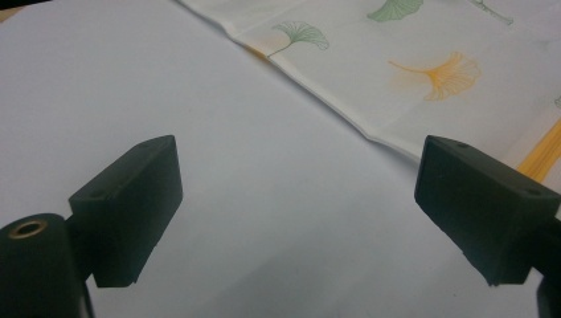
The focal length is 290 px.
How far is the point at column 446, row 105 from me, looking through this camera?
I'd estimate 202 millimetres.

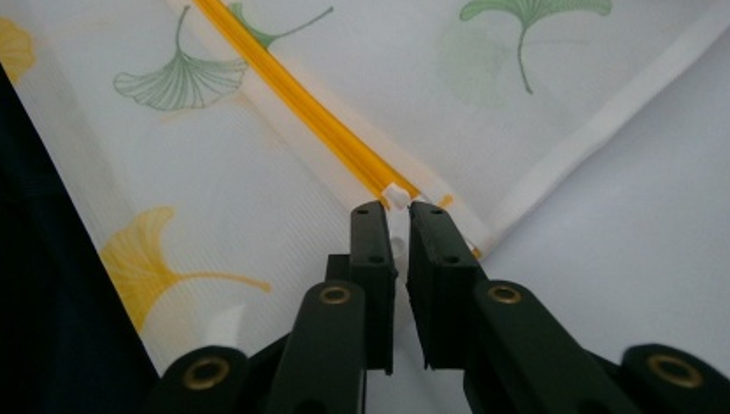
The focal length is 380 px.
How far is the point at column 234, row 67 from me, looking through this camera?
I'd estimate 168 millimetres.

